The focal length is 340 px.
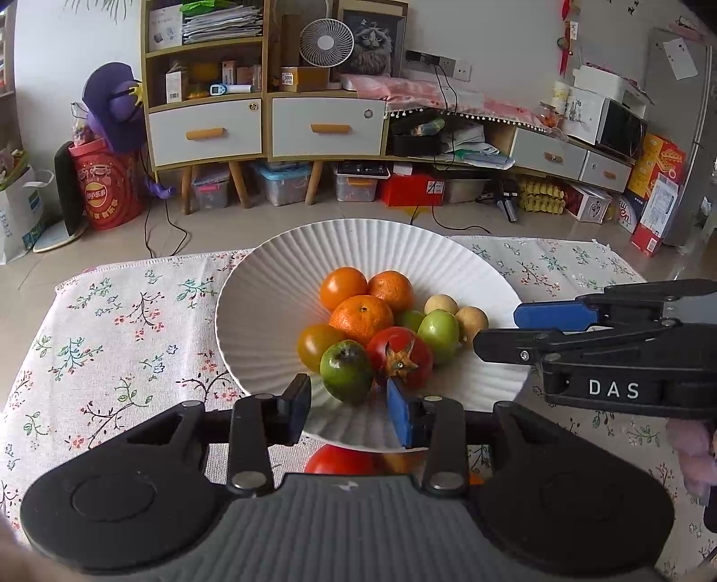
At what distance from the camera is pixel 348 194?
1162 millimetres

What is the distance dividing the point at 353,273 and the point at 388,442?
127 mm

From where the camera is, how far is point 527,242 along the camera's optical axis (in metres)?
0.382

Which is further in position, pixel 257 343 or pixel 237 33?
pixel 237 33

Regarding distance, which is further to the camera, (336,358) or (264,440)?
(336,358)

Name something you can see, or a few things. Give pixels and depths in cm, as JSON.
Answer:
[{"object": "floral tablecloth", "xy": [112, 322], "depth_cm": 23.5}, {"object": "white ribbed plate", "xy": [250, 309], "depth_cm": 21.5}, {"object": "red tomato", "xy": [401, 358], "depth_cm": 16.8}, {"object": "green fruit", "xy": [344, 369], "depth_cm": 16.0}]

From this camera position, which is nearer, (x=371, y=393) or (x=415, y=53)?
(x=371, y=393)

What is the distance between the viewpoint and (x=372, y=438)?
14.7 cm

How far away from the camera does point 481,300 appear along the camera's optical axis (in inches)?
9.45

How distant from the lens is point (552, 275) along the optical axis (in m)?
0.340

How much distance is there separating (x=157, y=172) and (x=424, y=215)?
96.0 cm

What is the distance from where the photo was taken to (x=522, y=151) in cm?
110.3

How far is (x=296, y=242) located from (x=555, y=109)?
1.650 metres

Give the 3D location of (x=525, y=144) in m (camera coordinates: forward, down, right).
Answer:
(1.082, -0.646, 0.703)

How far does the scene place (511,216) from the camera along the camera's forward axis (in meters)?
1.193

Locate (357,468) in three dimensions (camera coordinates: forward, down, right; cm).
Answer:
(14.4, 7.6, 0.4)

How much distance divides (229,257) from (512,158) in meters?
1.200

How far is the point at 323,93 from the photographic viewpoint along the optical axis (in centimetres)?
86.6
